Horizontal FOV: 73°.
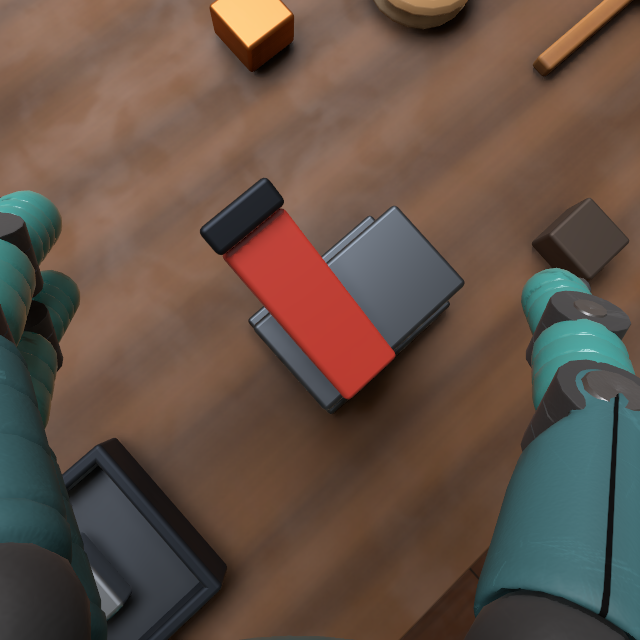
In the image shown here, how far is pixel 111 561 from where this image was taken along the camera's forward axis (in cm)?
18.9

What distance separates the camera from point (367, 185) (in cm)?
22.3

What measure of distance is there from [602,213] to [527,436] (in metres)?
0.170

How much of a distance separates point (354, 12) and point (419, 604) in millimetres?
300

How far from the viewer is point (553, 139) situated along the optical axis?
233 mm

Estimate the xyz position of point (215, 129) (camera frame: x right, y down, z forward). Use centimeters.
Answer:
(-5.3, -9.6, 22.0)

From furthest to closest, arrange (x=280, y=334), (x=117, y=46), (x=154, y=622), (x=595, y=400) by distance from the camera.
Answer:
(x=117, y=46) → (x=154, y=622) → (x=280, y=334) → (x=595, y=400)

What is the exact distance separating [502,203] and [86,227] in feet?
0.687

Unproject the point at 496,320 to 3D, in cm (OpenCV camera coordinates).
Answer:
(9.0, 0.0, 22.1)

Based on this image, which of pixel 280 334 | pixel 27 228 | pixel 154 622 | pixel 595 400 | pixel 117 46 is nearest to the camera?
pixel 595 400

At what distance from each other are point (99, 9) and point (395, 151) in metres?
0.167

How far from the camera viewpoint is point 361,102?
227mm

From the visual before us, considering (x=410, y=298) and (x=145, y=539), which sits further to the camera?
(x=145, y=539)

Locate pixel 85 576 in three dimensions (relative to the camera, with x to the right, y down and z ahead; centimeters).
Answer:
(-3.4, 3.7, 6.3)

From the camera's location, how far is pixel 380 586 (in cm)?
20.4

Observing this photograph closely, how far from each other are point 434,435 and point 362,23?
0.714ft

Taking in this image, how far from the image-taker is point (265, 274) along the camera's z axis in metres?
0.134

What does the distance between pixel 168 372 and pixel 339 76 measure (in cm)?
17.4

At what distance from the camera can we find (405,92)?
229mm

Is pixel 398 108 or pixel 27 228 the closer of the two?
pixel 27 228

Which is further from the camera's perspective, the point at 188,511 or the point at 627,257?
the point at 627,257

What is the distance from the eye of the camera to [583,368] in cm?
8.6

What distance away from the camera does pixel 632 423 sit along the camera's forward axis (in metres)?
0.073
